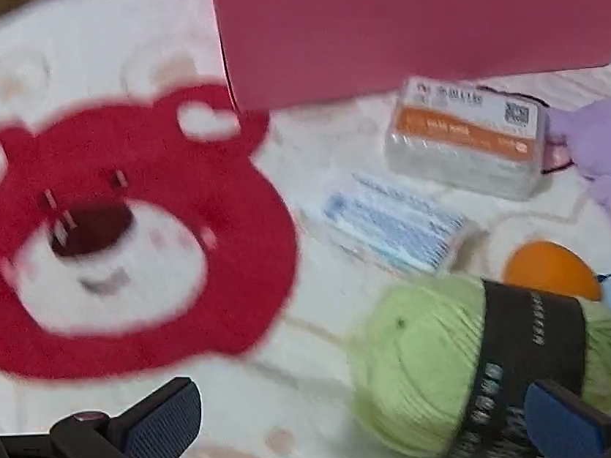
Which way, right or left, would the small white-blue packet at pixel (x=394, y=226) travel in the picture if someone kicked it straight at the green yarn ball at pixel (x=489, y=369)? right
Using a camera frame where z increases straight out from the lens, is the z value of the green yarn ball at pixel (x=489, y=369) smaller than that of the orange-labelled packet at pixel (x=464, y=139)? yes
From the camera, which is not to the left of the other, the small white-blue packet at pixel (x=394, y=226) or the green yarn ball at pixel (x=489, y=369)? the green yarn ball
